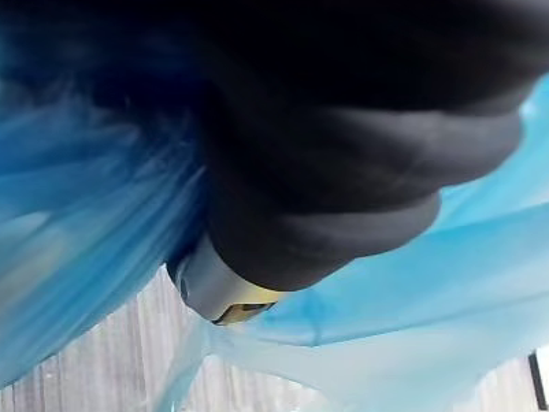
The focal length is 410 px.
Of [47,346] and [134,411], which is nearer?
[47,346]

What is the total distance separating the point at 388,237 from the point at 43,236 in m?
0.063

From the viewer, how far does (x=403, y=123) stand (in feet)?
0.168

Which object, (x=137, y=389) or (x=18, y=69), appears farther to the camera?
(x=137, y=389)

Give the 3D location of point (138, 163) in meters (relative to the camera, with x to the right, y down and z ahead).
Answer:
(-0.026, -0.008, 0.078)

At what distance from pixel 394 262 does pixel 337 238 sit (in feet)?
0.331

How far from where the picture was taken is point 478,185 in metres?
0.163

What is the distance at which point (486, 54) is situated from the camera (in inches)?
1.81

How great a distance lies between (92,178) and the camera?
7.6 centimetres

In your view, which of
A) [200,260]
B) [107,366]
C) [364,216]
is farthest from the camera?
[107,366]

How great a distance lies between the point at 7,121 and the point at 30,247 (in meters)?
0.024

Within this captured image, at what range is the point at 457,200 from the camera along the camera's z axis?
0.162 meters

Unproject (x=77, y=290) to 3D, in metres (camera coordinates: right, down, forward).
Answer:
(-0.041, 0.017, 0.081)

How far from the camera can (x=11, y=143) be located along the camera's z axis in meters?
0.070

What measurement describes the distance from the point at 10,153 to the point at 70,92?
1.6cm

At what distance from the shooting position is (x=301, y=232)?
0.063 meters

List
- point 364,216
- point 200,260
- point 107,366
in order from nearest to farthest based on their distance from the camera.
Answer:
point 364,216
point 200,260
point 107,366

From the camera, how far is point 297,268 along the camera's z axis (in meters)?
0.072

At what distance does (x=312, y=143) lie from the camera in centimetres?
5.3

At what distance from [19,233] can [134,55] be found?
0.040m

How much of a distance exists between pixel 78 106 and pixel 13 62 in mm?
12

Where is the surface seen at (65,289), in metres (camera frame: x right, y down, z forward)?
(-0.043, 0.017, 0.079)
